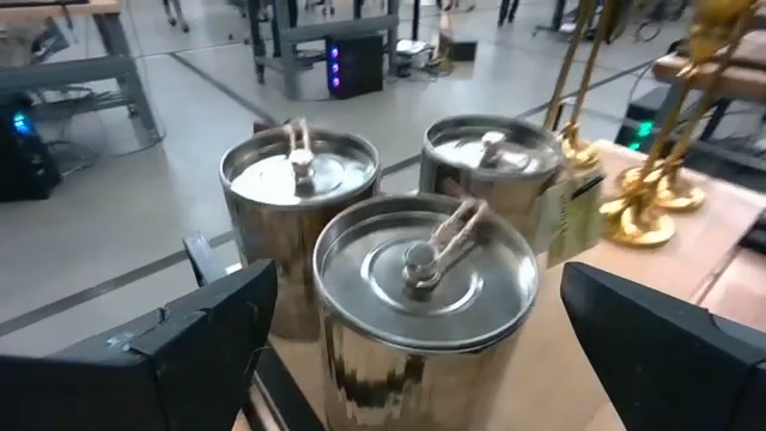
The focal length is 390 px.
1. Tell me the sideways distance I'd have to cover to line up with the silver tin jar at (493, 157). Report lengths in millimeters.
Maybe 47 mm right.
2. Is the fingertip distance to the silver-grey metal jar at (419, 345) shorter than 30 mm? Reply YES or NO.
YES
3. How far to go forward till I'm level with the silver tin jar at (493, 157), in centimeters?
10.8 cm along the approach axis.
